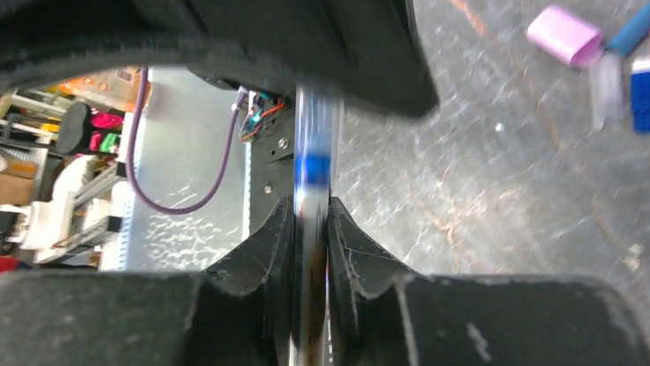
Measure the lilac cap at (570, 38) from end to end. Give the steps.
True size ≈ 4.5 cm
Endpoints: (537, 17), (598, 56)
Apparent size = √((598 - 537)² + (56 - 17)²) = 72 px
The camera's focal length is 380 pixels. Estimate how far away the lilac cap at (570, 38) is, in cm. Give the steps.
Distance from the camera = focal length · true size / apparent size = 380 · 4.5 / 72 = 23.8 cm
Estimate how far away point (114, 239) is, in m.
0.708
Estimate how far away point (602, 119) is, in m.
0.226
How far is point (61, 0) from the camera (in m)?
0.069
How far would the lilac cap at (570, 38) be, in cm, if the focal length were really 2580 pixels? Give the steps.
Distance from the camera = focal length · true size / apparent size = 2580 · 4.5 / 72 = 161.2 cm
